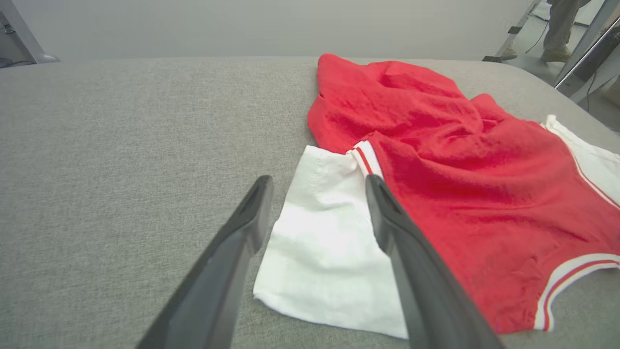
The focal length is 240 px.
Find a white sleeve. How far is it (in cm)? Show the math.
Position in the image: (320, 232)
Opposite edges: (328, 325), (357, 161)
Apparent span = √((357 − 328)² + (325 − 161)²) = 167 px
Actual span ≈ 11.3 cm
Distance from the camera = focal length × actual span ÷ apparent span = 240 × 11.3 ÷ 167 = 16.2 cm
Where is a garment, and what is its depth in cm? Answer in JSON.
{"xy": [459, 160], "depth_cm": 22.0}
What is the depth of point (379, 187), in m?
0.095
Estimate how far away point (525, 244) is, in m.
0.189
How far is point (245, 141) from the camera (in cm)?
22.5
